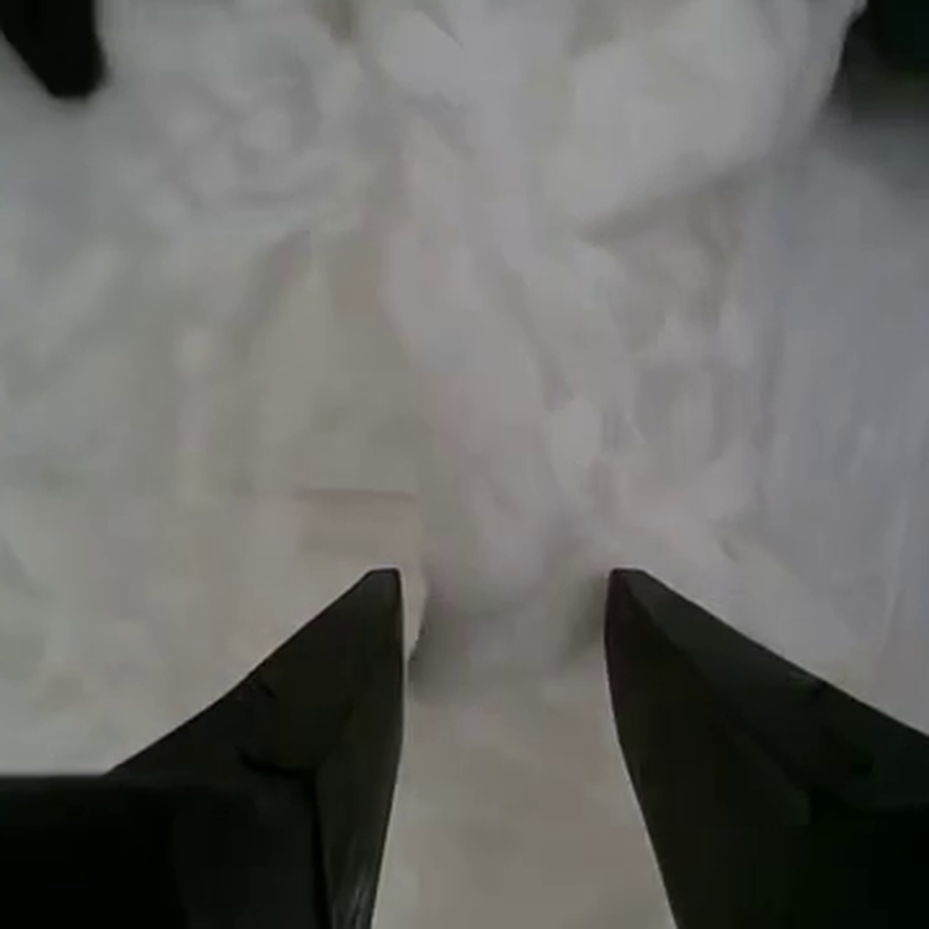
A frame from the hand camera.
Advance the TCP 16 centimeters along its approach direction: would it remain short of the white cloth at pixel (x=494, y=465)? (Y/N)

N

